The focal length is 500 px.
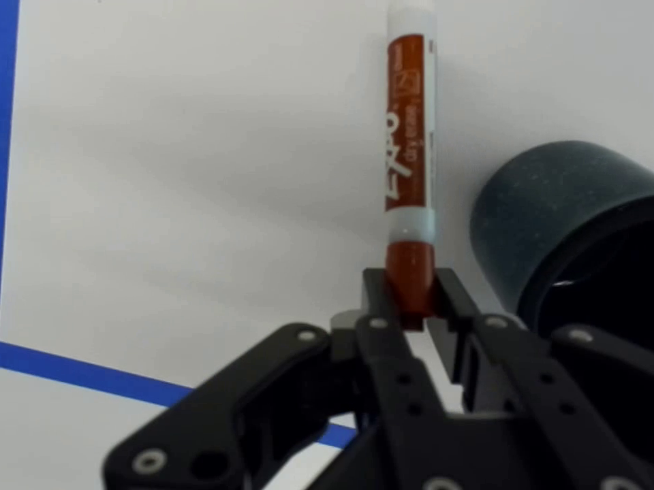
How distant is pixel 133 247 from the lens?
0.293 m

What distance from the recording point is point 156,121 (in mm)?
258

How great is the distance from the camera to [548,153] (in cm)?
25.9

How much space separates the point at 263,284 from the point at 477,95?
16.1 cm

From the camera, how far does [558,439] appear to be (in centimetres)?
8.0

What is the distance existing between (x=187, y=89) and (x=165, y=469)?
0.690ft

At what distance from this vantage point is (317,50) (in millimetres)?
243

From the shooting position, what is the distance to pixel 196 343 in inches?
12.86

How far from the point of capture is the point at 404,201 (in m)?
0.159

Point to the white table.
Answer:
(182, 203)

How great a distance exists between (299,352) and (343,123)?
17.2 cm

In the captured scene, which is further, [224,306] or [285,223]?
[224,306]

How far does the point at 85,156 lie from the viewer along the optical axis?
0.266 m

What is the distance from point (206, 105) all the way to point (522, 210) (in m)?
0.163

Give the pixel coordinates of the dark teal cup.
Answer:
(557, 198)

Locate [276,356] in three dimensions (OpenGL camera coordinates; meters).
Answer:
(-0.011, -0.025, -0.111)

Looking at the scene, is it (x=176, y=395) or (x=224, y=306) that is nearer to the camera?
(x=224, y=306)

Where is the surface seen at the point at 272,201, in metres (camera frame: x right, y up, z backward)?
(-0.031, 0.024, -0.280)

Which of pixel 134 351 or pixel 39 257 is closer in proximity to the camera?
pixel 39 257
